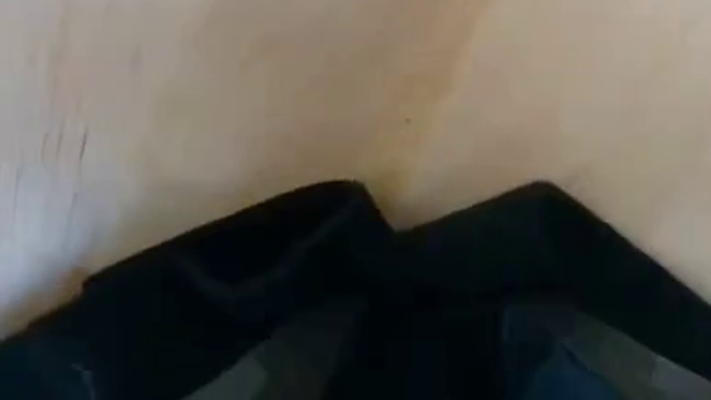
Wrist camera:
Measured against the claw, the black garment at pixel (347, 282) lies left.
